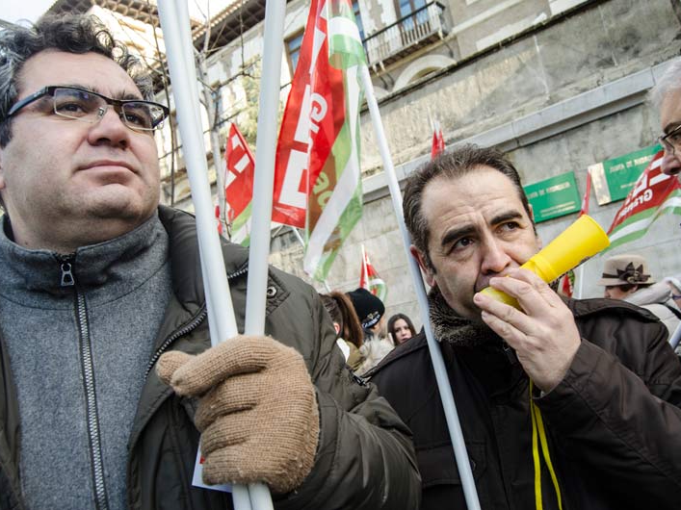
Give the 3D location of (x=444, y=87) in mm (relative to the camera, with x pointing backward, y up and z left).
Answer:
(-8503, 2724, -1688)

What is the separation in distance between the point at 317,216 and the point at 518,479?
1479 mm

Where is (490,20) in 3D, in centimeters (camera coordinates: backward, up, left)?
(-1336, 598, -384)

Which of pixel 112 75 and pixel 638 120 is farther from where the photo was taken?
pixel 638 120

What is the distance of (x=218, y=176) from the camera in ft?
24.3

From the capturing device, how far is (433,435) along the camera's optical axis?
1.62m

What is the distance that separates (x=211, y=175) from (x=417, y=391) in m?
12.8

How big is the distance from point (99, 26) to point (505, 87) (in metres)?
7.37

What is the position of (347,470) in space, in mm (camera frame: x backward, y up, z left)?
(-976, -399, -13)

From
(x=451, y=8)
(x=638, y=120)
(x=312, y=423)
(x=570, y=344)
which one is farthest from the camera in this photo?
(x=451, y=8)

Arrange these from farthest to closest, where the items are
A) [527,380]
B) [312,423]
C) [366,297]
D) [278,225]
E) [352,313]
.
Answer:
[278,225] > [366,297] > [352,313] > [527,380] > [312,423]

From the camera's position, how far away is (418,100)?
8.74 metres

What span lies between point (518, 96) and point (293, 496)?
804cm

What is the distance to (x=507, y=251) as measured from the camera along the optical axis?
1525 millimetres

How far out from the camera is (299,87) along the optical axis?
2.55 m

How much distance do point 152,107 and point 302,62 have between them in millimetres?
1103

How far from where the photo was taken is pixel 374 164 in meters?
9.48

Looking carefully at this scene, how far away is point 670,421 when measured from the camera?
3.90 feet

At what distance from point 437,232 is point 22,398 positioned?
46.2 inches

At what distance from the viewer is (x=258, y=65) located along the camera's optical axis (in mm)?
13430

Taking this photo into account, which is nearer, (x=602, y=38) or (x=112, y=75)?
(x=112, y=75)

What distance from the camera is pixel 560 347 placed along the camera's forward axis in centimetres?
120
